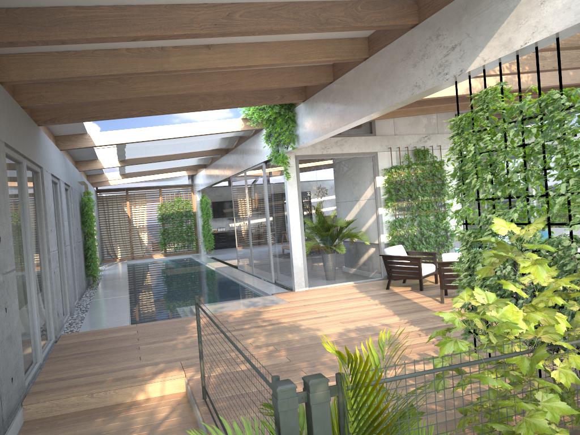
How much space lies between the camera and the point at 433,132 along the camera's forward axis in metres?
10.8

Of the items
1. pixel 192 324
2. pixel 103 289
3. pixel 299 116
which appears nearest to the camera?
pixel 192 324

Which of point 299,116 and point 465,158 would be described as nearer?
point 465,158

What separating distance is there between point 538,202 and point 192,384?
346 centimetres

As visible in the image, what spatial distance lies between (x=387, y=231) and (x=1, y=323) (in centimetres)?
770

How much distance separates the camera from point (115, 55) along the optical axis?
5351 millimetres

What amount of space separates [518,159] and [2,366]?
4.52 metres

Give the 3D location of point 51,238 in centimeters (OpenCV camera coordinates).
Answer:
(-351, 31, 739)

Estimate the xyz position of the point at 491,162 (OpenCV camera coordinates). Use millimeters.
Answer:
(1758, -476, 4374)

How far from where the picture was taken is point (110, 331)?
750cm

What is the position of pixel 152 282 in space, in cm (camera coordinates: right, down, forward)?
(-378, 178, 1376)

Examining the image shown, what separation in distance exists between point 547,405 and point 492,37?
124 inches

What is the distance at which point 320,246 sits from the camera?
10026mm

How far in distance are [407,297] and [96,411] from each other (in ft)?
17.1

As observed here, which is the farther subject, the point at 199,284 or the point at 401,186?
the point at 199,284

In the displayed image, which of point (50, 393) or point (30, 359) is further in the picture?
point (30, 359)

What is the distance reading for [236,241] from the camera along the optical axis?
48.3ft

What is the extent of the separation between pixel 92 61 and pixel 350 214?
6.17 m

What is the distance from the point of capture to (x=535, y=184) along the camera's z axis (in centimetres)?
391

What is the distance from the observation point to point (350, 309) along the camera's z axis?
25.2ft

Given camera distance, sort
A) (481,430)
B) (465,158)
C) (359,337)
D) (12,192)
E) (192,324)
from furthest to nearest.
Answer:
1. (192,324)
2. (359,337)
3. (12,192)
4. (465,158)
5. (481,430)

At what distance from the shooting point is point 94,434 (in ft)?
14.0

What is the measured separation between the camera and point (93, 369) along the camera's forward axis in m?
5.58
